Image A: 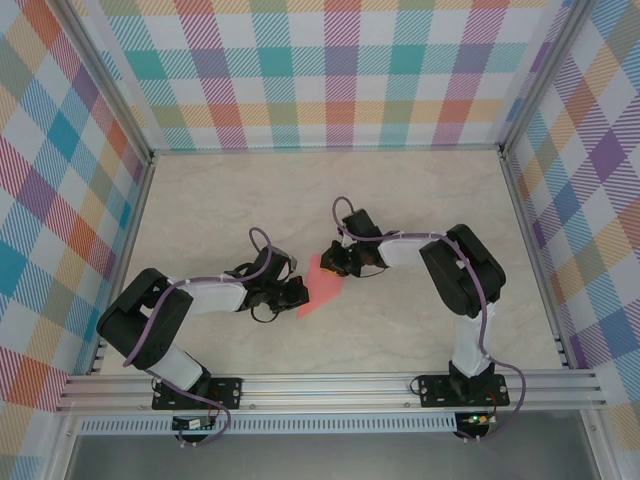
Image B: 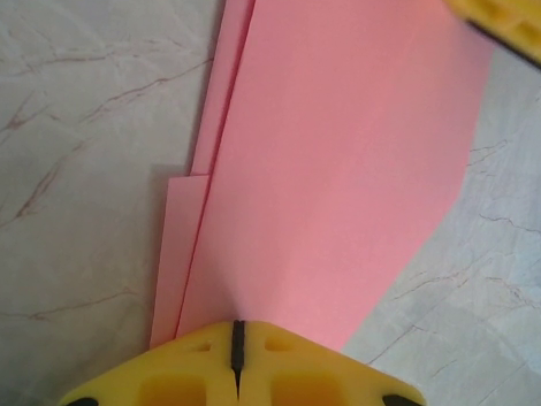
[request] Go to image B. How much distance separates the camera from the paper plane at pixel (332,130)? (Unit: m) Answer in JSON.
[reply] {"estimate_m": 0.098}
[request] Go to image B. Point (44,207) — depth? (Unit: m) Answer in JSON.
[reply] {"estimate_m": 0.062}
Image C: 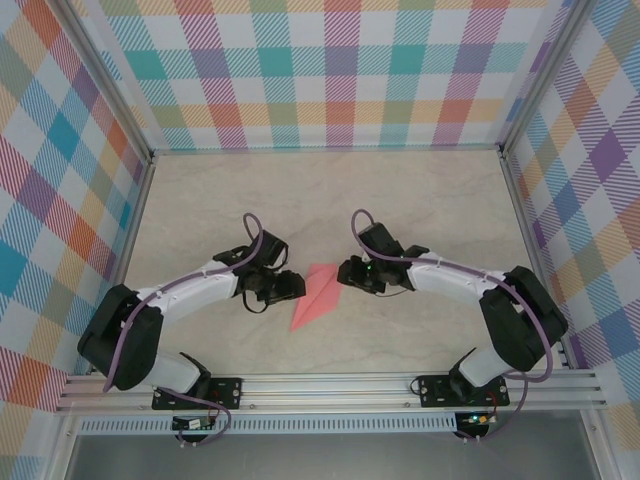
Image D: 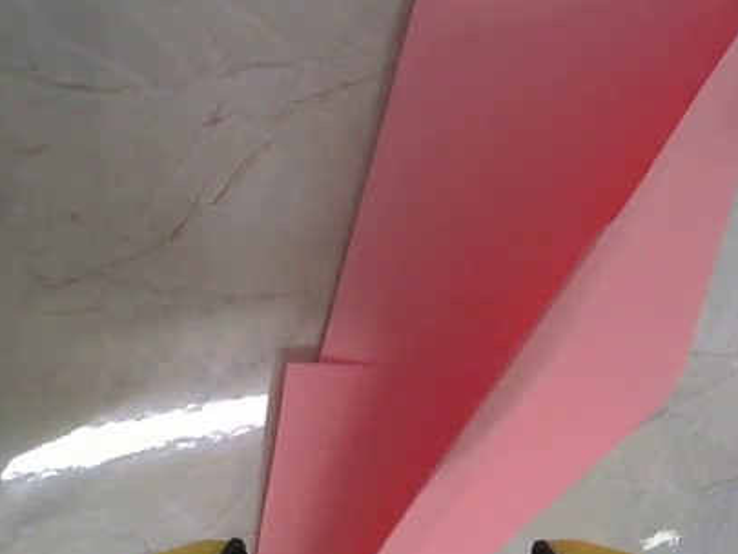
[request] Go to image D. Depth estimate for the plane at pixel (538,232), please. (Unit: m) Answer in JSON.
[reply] {"estimate_m": 0.145}
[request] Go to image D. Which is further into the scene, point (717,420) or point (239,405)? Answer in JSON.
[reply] {"estimate": "point (717,420)"}
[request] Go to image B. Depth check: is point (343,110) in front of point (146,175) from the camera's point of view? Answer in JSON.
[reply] {"estimate": false}
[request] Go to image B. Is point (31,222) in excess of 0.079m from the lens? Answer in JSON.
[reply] {"estimate": false}
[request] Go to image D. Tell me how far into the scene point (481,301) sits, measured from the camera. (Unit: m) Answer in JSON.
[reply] {"estimate_m": 0.143}
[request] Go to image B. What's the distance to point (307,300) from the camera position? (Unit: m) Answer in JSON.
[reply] {"estimate_m": 0.110}
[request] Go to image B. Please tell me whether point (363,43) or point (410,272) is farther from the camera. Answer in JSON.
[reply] {"estimate": "point (410,272)"}
